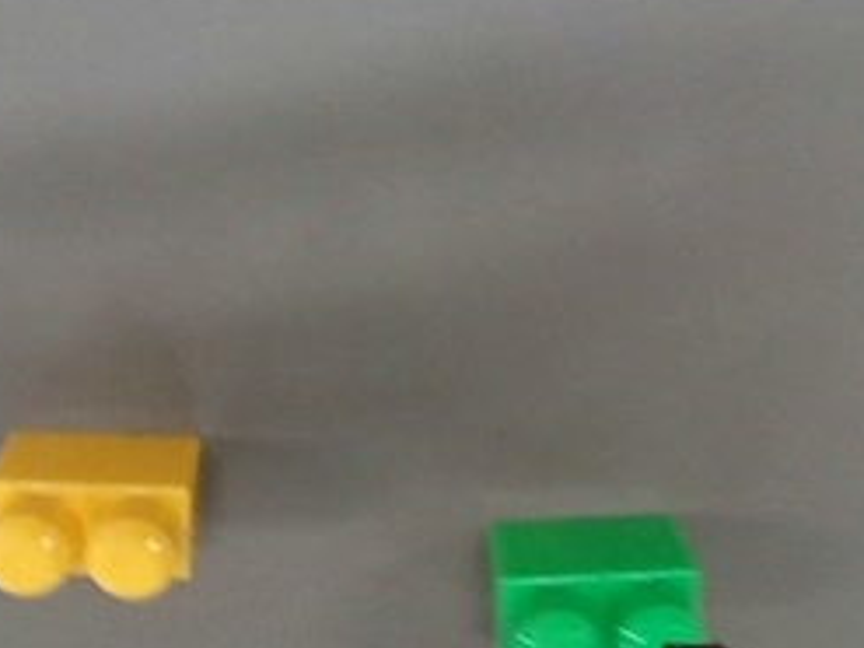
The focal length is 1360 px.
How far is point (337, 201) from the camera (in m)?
0.428
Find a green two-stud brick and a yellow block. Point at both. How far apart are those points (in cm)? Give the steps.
Green two-stud brick: at (592, 590), depth ~ 42.0 cm
Yellow block: at (103, 509), depth ~ 40.5 cm
Gap across the image ~ 15.2 cm
Depth gap = 42.0 - 40.5 = 1.5 cm
Total distance = sqrt(gap across the image**2 + depth gap**2) = sqrt(15.2**2 + 1.5**2) = 15.3 cm
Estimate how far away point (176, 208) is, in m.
0.427
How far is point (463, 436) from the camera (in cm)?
44.8
